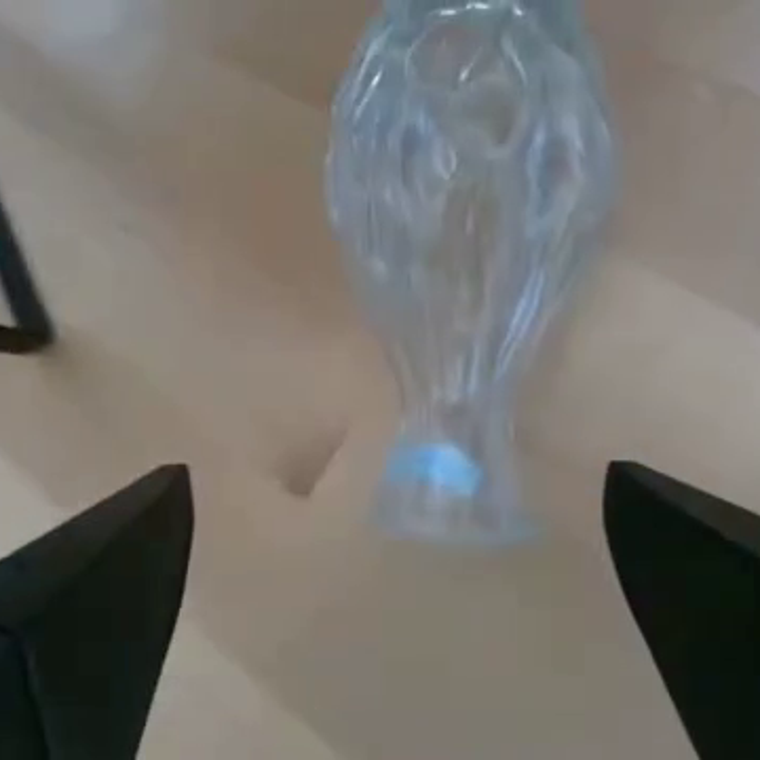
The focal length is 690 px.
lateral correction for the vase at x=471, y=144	Right
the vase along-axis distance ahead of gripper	3.5 in
